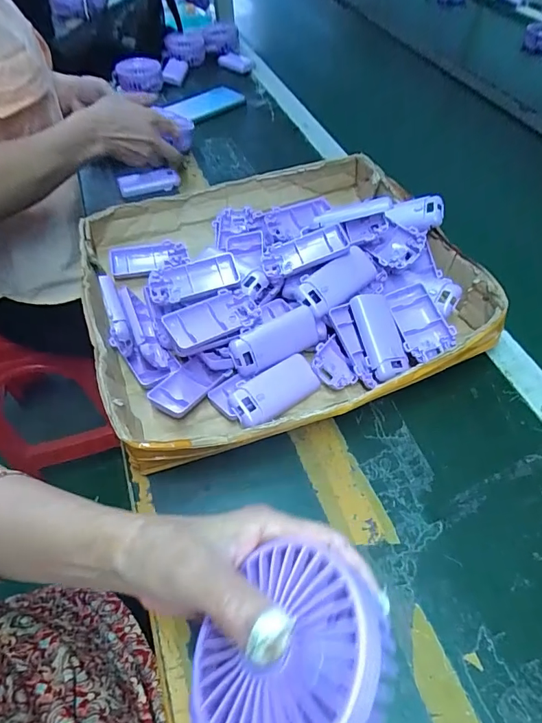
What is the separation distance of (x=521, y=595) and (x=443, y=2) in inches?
73.29

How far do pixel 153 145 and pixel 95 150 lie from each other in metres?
0.083

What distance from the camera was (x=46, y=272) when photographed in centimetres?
77.8

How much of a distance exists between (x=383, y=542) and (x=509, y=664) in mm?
119

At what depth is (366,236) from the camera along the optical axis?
0.497 metres

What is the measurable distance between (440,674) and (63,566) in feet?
0.881

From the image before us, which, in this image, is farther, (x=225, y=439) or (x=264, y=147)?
(x=264, y=147)

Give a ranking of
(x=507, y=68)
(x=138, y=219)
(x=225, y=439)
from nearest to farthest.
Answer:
(x=225, y=439) < (x=138, y=219) < (x=507, y=68)

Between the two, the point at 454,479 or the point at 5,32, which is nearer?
the point at 454,479

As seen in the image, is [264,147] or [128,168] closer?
[128,168]

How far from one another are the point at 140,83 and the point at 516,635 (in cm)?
113.1

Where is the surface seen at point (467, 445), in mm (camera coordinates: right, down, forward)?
(191, 84, 409)

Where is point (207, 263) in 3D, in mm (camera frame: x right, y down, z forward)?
(-68, -103, 490)

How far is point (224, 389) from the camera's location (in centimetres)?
43.9

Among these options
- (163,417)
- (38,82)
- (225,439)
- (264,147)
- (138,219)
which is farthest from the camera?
(264,147)

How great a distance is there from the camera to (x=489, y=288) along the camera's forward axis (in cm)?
45.8

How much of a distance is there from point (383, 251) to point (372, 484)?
26.8 cm

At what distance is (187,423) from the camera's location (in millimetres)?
424

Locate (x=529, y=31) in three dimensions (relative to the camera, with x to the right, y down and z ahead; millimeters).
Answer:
(683, -854, 1218)

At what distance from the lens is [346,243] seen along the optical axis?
48.4 centimetres

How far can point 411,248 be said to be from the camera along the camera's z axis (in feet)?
1.622

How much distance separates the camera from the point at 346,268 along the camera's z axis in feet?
1.565

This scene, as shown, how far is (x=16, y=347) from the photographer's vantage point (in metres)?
0.929
